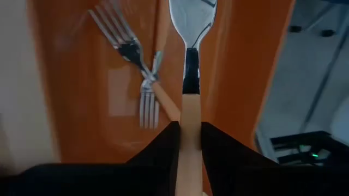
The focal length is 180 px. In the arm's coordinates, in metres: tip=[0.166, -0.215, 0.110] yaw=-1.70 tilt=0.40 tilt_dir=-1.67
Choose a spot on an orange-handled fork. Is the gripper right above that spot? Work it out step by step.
Orange-handled fork: pixel (190, 86)
Going straight down, the gripper lands at: (145, 85)
Offset right in the image ≈ -0.002 m
Offset up in the image ≈ 0.028 m
Image right, in the arm's axes = (cos(yaw), sin(yaw)) = (cos(-1.70), sin(-1.70)) = (-0.129, -0.992)
Image up, in the arm's axes = (-sin(yaw), cos(yaw)) = (0.992, -0.129)
Move = offset right × image right + offset up × image up = -0.002 × (-0.129, -0.992) + 0.028 × (0.992, -0.129) = (0.028, -0.002) m
Target = tip + move = (0.166, -0.215) + (0.028, -0.002) = (0.194, -0.217) m
Length of the move = √(0.028² + (-0.002)²) = 0.028 m
Lined up (within 0.02 m)? 0.028 ≥ 0.02, so no
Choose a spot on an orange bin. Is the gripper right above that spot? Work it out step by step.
Orange bin: pixel (246, 81)
Going straight down, the gripper lands at: (145, 85)
Offset right in the image ≈ 0.113 m
Offset up in the image ≈ 0.004 m
Image right, in the arm's axes = (cos(yaw), sin(yaw)) = (cos(-1.70), sin(-1.70)) = (-0.129, -0.992)
Image up, in the arm's axes = (-sin(yaw), cos(yaw)) = (0.992, -0.129)
Move = offset right × image right + offset up × image up = 0.113 × (-0.129, -0.992) + 0.004 × (0.992, -0.129) = (-0.011, -0.113) m
Target = tip + move = (0.166, -0.215) + (-0.011, -0.113) = (0.155, -0.328) m
Length of the move = √((-0.011)² + (-0.113)²) = 0.114 m
Lined up (within 0.02 m)? 0.114 ≥ 0.02, so no
